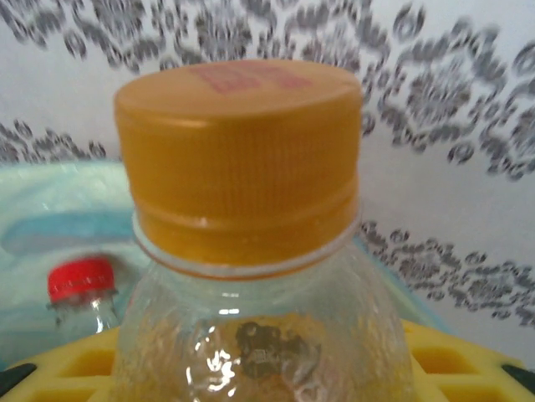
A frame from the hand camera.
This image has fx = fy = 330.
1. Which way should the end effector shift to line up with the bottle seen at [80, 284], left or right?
left
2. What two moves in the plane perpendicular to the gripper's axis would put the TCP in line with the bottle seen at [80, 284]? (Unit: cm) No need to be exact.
9 left and 3 down
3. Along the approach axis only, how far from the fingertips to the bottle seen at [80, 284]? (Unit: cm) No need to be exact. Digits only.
6
